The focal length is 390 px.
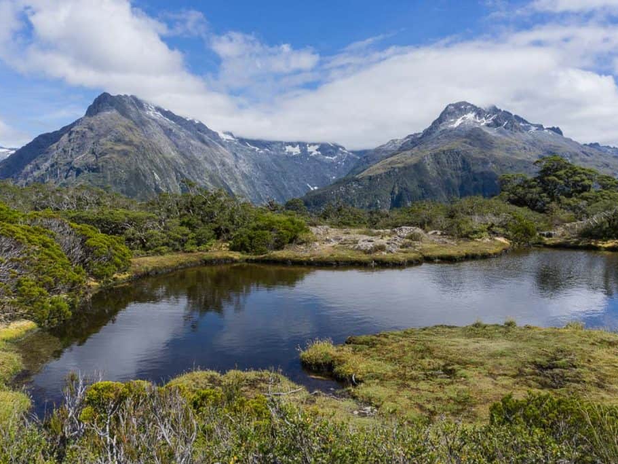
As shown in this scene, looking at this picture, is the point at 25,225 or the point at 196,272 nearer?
the point at 25,225

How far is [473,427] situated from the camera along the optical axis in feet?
45.7

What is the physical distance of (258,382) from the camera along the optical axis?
28.9 m

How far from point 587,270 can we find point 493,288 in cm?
2616

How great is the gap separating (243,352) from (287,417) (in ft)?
83.3

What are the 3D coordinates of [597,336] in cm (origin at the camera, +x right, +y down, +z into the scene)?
(2474, 896, 3442)

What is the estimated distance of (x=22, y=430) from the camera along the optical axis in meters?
14.9

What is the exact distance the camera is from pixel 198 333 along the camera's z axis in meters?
42.5

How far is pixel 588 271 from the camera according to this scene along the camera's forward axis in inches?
2940

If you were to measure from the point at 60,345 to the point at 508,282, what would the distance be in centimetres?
6457

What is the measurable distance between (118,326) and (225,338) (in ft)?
44.9

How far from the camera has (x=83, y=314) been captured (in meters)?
49.1

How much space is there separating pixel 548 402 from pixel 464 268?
221 feet

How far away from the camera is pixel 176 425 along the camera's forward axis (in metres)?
14.2

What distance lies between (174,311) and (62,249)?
66.4 ft

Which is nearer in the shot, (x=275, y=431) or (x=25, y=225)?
(x=275, y=431)

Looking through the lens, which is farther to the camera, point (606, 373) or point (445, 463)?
point (606, 373)

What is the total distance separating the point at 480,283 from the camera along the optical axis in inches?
2623

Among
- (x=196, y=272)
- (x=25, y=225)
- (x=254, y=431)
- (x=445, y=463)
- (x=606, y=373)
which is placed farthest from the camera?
(x=196, y=272)

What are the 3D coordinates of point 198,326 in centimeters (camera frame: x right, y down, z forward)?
(-1280, 1091, 4521)

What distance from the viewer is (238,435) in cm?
1269

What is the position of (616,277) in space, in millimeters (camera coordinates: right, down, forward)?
(52804, 7842, 69185)

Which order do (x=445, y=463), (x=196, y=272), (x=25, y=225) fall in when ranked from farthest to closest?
(x=196, y=272)
(x=25, y=225)
(x=445, y=463)
